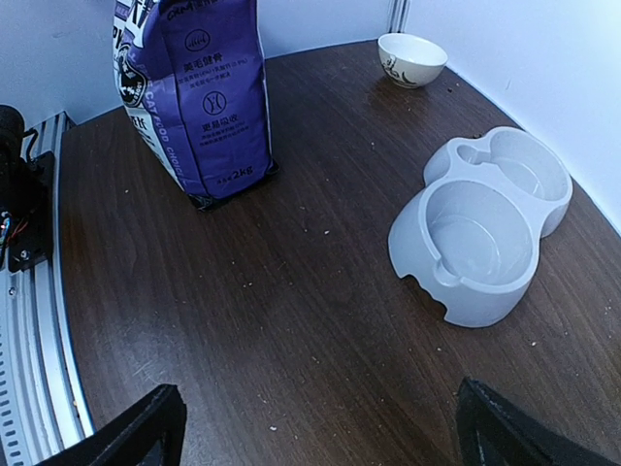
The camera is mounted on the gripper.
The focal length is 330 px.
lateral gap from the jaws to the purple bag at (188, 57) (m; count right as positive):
-0.10
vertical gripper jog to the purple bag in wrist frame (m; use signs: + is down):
-0.12
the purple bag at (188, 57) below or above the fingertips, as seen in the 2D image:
above
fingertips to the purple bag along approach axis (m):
0.20
